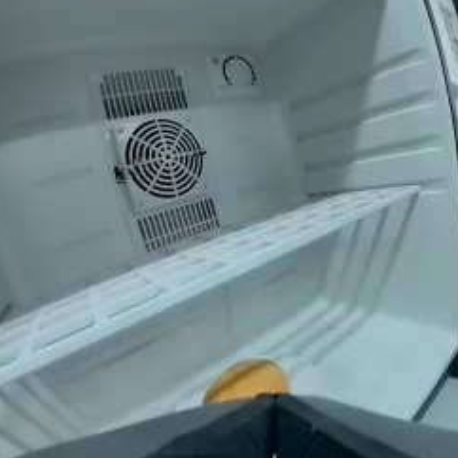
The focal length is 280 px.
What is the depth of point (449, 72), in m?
0.20
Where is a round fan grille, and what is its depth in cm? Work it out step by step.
Location: (163, 159)
Edge pixels: (144, 123), (185, 196)
Size in the image = √((185 − 144)² + (196 − 123)²) = 84 px
True size ≈ 8.6 cm
Depth = focal length × true size / size in the image = 280 × 8.6 / 84 = 28.7 cm
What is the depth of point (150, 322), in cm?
28.1
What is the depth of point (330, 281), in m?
0.40
